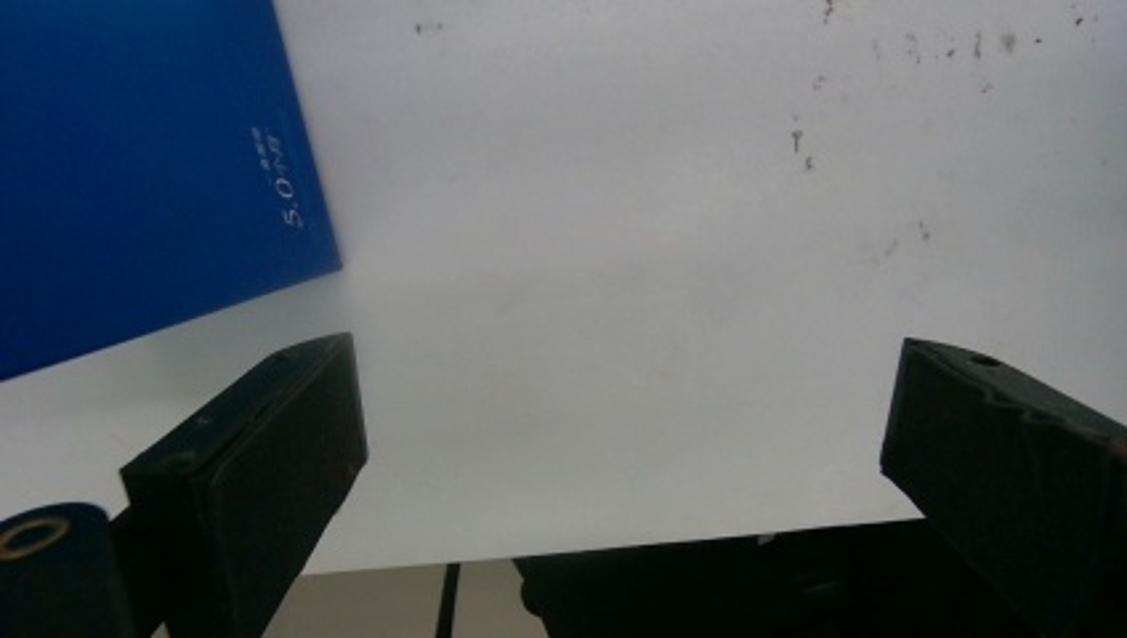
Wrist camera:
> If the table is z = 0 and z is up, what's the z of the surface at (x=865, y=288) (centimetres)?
0.0cm
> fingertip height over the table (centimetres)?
11.7cm
